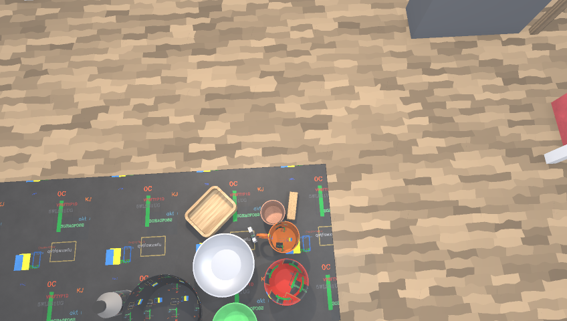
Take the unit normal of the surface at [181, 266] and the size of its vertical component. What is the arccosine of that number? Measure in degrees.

0 deg

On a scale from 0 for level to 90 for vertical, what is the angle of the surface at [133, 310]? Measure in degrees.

74 deg

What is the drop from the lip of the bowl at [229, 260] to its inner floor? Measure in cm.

5 cm

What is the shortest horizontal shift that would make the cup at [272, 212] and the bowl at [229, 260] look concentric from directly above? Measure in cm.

21 cm

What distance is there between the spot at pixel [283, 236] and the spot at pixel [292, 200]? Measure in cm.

11 cm

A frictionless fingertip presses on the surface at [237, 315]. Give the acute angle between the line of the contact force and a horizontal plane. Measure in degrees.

89 deg

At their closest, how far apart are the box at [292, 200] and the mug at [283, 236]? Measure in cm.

2 cm

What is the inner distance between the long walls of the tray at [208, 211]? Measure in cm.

9 cm

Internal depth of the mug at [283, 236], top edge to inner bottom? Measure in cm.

10 cm

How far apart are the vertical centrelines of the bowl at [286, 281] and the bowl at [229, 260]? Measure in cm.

19 cm

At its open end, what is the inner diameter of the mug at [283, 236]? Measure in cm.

8 cm

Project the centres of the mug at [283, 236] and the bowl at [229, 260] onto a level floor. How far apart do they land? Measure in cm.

19 cm

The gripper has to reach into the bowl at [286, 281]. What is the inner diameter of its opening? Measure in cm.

12 cm

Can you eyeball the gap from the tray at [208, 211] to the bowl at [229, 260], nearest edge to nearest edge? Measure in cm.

1 cm

